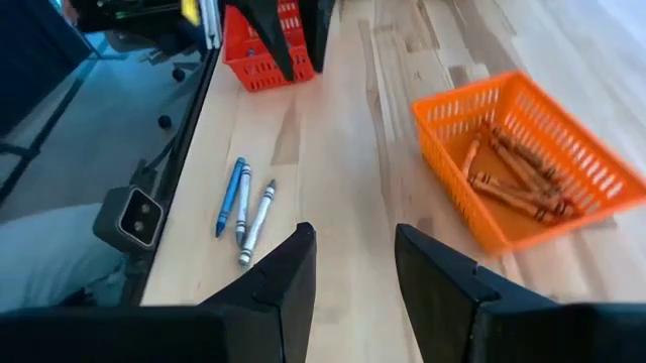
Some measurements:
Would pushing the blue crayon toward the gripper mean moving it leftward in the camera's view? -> no
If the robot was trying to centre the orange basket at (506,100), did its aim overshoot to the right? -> no
